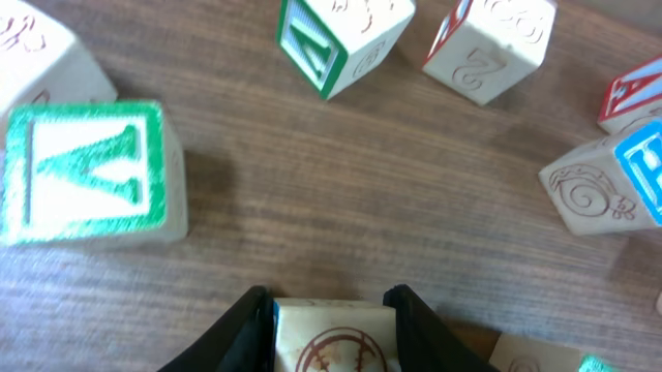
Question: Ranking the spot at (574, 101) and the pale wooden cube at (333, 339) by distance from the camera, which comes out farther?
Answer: the spot at (574, 101)

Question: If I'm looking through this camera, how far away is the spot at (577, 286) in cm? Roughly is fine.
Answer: about 13 centimeters

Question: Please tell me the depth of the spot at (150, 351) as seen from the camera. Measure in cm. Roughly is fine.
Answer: about 9 centimeters

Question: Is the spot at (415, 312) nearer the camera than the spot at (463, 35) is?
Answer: yep

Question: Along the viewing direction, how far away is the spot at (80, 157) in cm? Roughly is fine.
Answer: about 7 centimeters

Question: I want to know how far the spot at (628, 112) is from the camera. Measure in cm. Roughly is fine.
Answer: about 14 centimeters

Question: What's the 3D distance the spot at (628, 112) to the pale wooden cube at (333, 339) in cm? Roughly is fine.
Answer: about 16 centimeters

